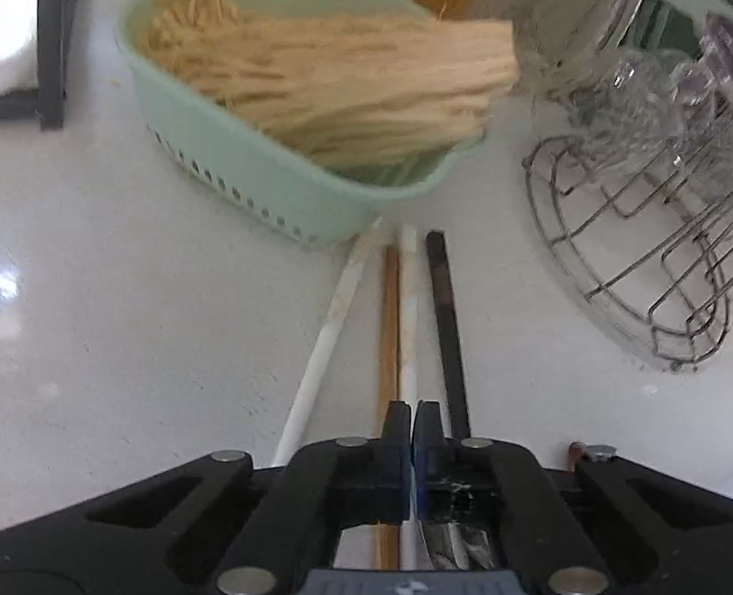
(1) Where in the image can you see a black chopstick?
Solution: (449, 331)
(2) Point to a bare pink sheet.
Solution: I can't answer that: there isn't a bare pink sheet in the photo.
